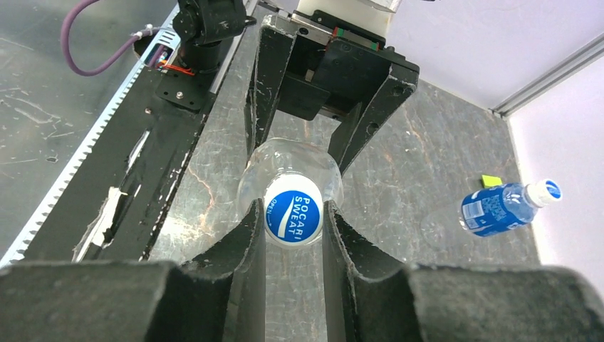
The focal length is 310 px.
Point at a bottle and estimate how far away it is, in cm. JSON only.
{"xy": [498, 209], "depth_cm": 40.8}
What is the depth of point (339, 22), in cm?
18.9
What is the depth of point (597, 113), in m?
0.640
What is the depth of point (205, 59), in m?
0.484
